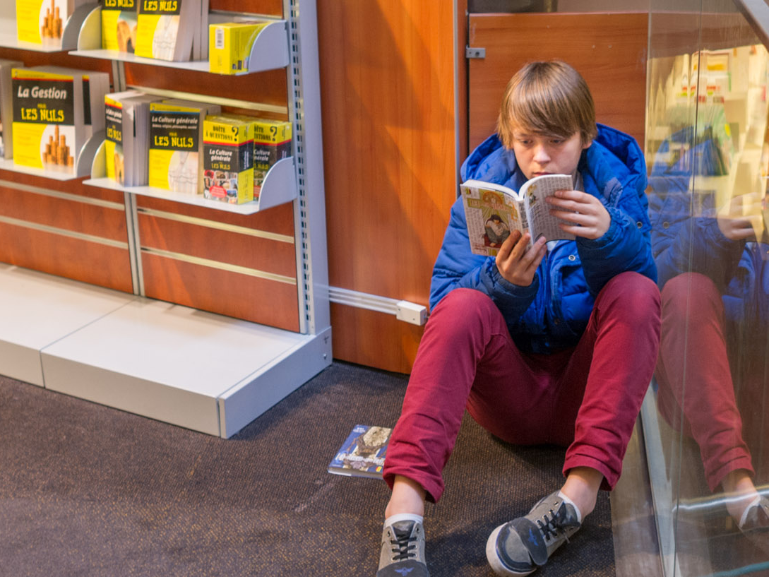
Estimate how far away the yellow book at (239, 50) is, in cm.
258.8
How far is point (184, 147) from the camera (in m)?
2.885
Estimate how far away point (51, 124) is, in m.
3.123
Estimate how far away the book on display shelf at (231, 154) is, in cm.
278.1
